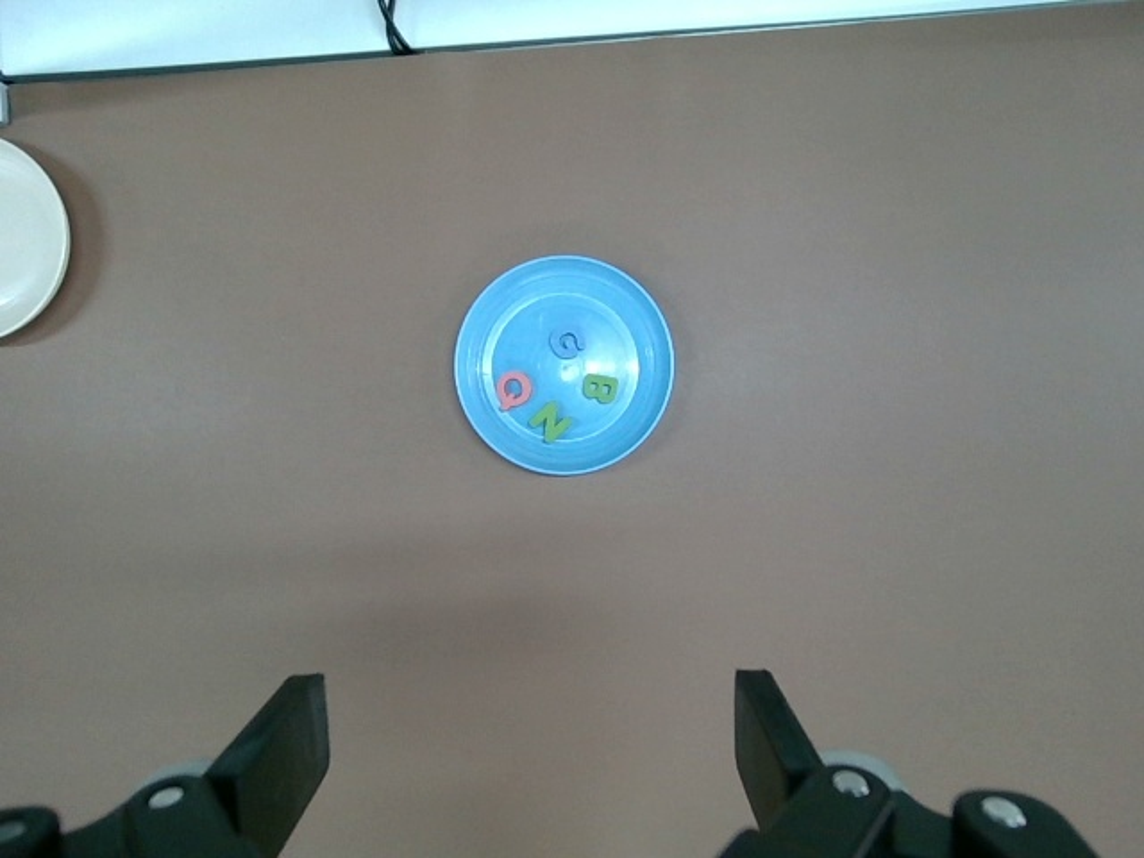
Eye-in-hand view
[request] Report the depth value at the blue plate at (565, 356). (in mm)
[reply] That's 644 millimetres.
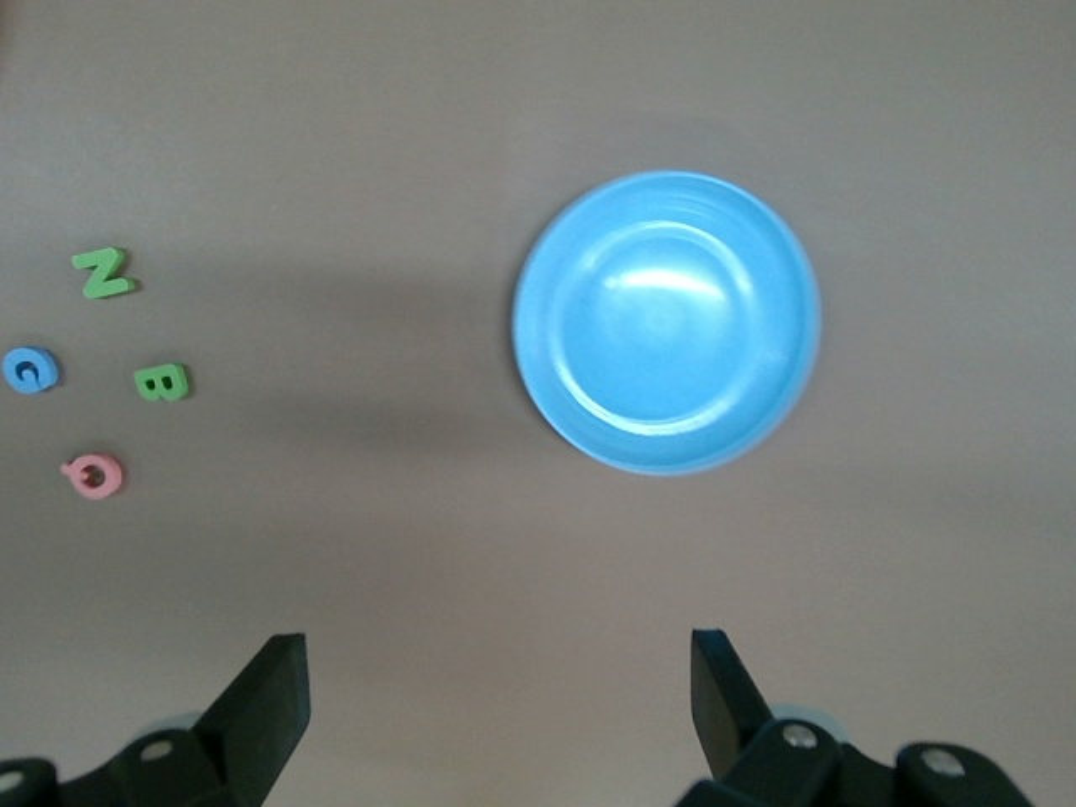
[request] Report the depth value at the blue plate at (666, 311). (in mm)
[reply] That's 442 millimetres.
